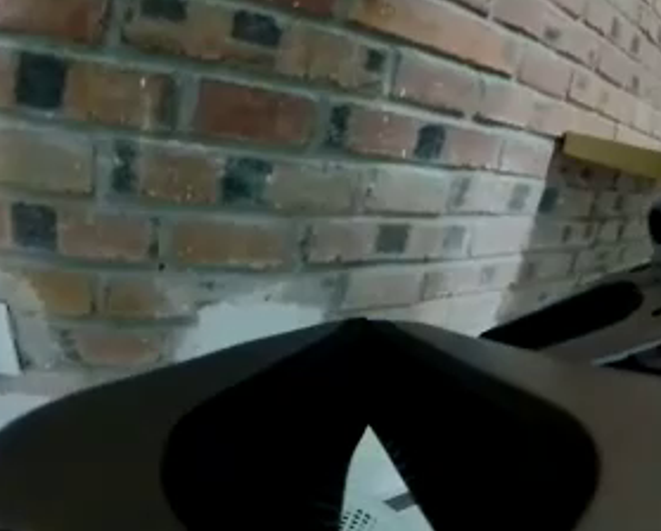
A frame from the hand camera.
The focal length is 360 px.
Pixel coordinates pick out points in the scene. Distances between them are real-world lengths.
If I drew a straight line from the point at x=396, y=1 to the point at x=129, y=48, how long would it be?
9.4 inches
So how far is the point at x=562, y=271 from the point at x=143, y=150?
26.8 inches
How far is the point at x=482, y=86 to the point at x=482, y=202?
5.9 inches
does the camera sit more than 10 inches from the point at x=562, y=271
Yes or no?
Yes
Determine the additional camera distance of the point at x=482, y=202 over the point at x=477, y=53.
4.4 inches
